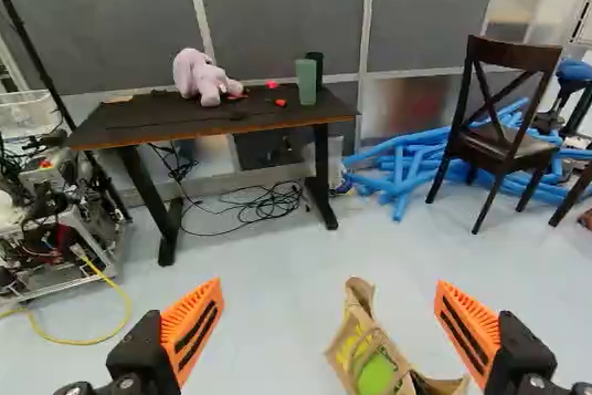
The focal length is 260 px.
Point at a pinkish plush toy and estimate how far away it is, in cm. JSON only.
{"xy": [198, 76], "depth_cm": 115.6}
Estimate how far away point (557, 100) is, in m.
2.789
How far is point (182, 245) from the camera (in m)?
1.434
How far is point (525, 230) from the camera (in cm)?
156.5
